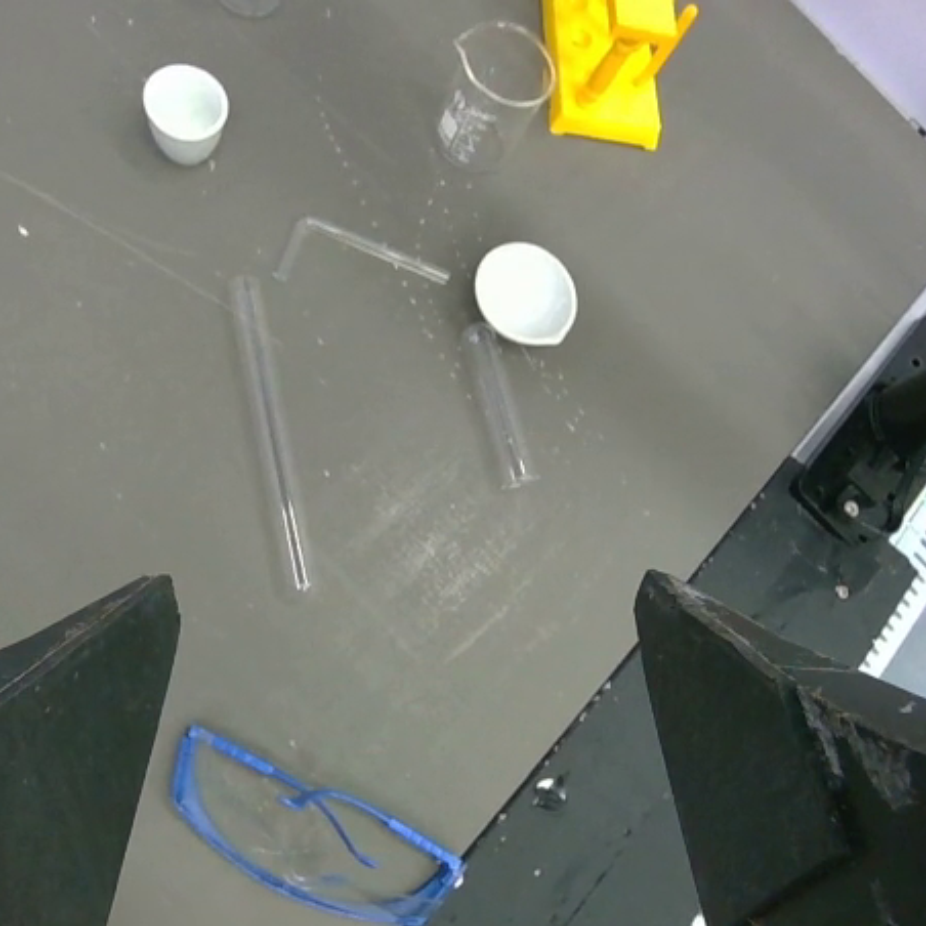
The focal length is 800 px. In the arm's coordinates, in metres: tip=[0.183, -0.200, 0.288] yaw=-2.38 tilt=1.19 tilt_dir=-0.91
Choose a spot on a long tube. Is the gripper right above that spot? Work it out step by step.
Long tube: pixel (244, 287)
Spot straight below the gripper: (277, 692)
Gap right in the picture ≈ -0.031 m
Gap up in the picture ≈ 0.221 m
Picture right, in the arm's axes = (cos(yaw), sin(yaw)) = (cos(-2.38), sin(-2.38)) = (-0.724, -0.690)
Picture up, in the arm's axes = (-sin(yaw), cos(yaw)) = (0.690, -0.724)
Move = gap right × picture right + gap up × picture up = -0.031 × (-0.724, -0.690) + 0.221 × (0.690, -0.724) = (0.175, -0.139) m
Target = tip + move = (0.183, -0.200) + (0.175, -0.139) = (0.358, -0.339) m
Length of the move = √(0.175² + (-0.139)²) = 0.223 m
Lined up (within 0.02 m)? 0.223 ≥ 0.02, so no
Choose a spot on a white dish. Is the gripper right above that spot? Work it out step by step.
White dish: pixel (525, 291)
Spot straight below the gripper: (277, 692)
Gap right in the picture ≈ 0.135 m
Gap up in the picture ≈ 0.236 m
Picture right, in the arm's axes = (cos(yaw), sin(yaw)) = (cos(-2.38), sin(-2.38)) = (-0.724, -0.690)
Picture up, in the arm's axes = (-sin(yaw), cos(yaw)) = (0.690, -0.724)
Move = gap right × picture right + gap up × picture up = 0.135 × (-0.724, -0.690) + 0.236 × (0.690, -0.724) = (0.065, -0.264) m
Target = tip + move = (0.183, -0.200) + (0.065, -0.264) = (0.248, -0.464) m
Length of the move = √(0.065² + (-0.264)²) = 0.272 m
Lined up (within 0.02 m)? 0.272 ≥ 0.02, so no
